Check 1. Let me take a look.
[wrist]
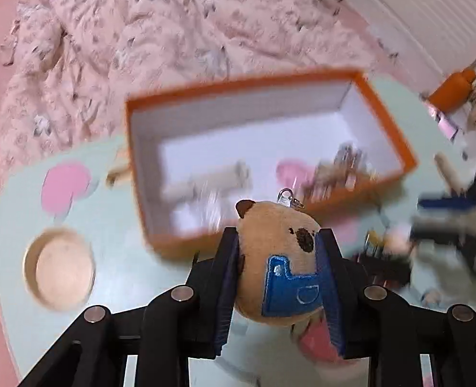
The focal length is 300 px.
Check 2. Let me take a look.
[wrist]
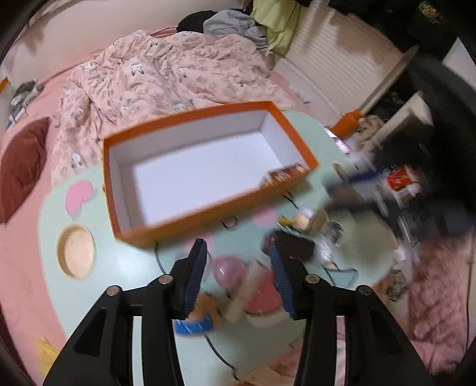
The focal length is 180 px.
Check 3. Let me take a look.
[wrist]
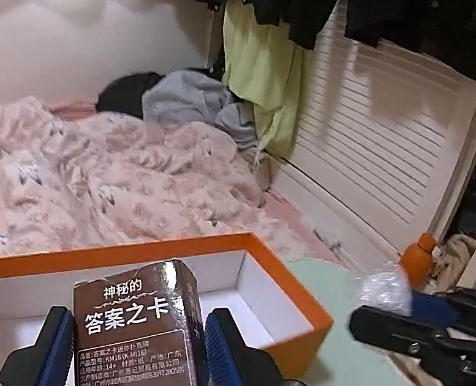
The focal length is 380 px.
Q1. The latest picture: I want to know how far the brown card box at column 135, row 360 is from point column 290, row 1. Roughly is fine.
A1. Around 93 centimetres.

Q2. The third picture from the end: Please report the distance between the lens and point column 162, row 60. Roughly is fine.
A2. Roughly 48 centimetres.

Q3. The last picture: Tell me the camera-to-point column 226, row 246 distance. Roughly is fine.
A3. It's 35 centimetres away.

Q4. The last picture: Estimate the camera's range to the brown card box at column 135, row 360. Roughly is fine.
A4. I'd estimate 10 centimetres.

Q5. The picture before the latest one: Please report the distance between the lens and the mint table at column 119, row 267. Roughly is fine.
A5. Roughly 18 centimetres from the viewpoint.

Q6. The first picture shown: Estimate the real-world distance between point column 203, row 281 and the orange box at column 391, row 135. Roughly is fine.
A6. About 25 centimetres apart.

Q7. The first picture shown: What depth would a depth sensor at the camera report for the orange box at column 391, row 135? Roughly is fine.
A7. Depth: 26 centimetres.

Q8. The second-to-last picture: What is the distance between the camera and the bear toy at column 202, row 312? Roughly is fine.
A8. Roughly 15 centimetres.

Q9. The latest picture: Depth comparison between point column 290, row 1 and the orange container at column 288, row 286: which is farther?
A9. Point column 290, row 1 is more distant.

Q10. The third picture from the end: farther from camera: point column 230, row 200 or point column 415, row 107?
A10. That would be point column 415, row 107.

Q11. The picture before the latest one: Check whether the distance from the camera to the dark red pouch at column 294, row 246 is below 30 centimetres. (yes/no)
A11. Yes

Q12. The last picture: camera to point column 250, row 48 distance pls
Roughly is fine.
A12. It's roughly 114 centimetres from the lens.

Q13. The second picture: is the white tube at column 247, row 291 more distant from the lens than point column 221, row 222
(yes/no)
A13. No

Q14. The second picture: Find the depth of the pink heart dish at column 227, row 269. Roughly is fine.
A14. About 19 centimetres from the camera.

